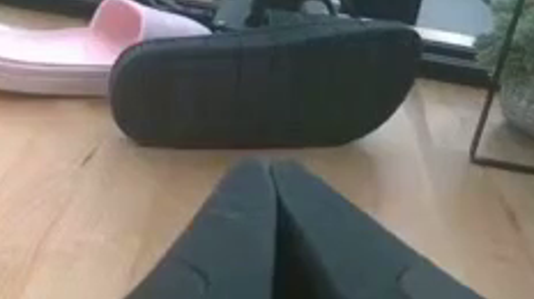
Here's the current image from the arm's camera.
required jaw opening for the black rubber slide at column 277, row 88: 8.9 cm.
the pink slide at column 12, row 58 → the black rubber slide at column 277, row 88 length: 19.5 cm.
